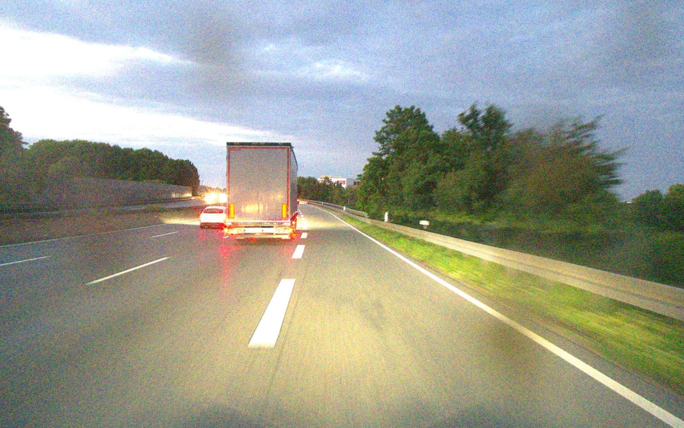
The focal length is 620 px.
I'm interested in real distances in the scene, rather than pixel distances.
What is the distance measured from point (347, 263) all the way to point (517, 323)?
9.08 metres

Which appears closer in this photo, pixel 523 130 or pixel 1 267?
pixel 1 267

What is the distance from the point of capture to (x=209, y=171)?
922 inches

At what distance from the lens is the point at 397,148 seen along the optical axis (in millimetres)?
53385

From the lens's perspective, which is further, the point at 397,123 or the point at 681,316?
the point at 397,123

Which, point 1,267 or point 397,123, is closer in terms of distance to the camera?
point 1,267

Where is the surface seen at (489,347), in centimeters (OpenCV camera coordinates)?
(163, 140, 693)

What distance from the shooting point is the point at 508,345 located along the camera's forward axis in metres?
7.06

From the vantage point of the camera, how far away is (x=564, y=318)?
8468 millimetres

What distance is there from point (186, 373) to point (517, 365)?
3.17 m

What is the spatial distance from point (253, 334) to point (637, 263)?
9.00 meters

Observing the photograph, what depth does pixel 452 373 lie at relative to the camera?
19.0 ft

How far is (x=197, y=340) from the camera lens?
286 inches

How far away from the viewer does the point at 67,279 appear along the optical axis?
13328 millimetres

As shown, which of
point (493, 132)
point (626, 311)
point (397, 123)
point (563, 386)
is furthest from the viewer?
point (397, 123)

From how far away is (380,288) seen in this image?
1195cm

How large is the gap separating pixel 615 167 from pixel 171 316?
53.5ft

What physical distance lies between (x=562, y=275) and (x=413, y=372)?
436 cm

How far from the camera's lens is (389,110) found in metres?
56.8

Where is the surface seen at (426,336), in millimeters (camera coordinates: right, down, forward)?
(1013, 1392, 7465)

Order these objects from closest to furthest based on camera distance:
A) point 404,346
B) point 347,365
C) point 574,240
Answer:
1. point 347,365
2. point 404,346
3. point 574,240

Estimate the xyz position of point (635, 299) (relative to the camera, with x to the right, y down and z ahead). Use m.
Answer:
(3.35, 0.93, 7.11)

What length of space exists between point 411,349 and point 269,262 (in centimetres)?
1108
